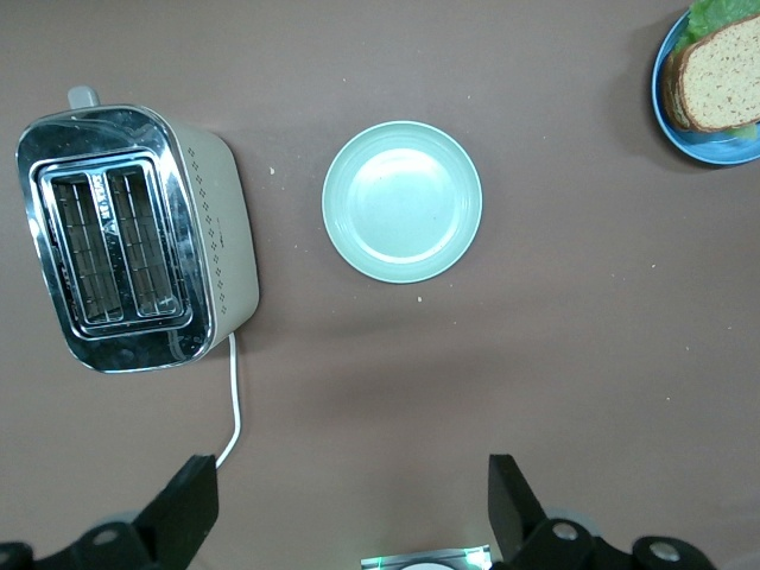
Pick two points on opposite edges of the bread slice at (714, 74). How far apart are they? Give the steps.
Physical size ≈ 10.4 cm
Edges: (714, 32), (714, 131)
Size in the image = 131 - 32 = 99 px
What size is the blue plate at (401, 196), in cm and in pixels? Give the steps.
Physical size ≈ 19.8 cm
Edges: (345, 258), (458, 145)
Size in the image = √((458 - 345)² + (258 - 145)²) = 160 px
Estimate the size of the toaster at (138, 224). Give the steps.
Physical size ≈ 24.2 cm
Edges: (113, 106), (170, 366)
Size in the image = √((170 - 113)² + (366 - 106)²) = 266 px
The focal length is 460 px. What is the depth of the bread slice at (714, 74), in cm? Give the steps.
Depth = focal length × physical size / size in the image = 460 × 10.4 / 99 = 48.3 cm
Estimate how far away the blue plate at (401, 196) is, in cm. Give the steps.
Depth = focal length × physical size / size in the image = 460 × 19.8 / 160 = 56.9 cm
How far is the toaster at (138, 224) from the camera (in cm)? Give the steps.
Depth = focal length × physical size / size in the image = 460 × 24.2 / 266 = 41.8 cm
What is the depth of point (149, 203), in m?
0.46
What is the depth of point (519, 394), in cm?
64.5
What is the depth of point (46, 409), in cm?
65.0
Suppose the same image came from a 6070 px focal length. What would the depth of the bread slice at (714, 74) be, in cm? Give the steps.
Depth = focal length × physical size / size in the image = 6070 × 10.4 / 99 = 637.7 cm
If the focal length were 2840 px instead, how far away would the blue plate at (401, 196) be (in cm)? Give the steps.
Depth = focal length × physical size / size in the image = 2840 × 19.8 / 160 = 351.4 cm
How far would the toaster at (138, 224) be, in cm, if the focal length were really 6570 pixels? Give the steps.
Depth = focal length × physical size / size in the image = 6570 × 24.2 / 266 = 597.7 cm
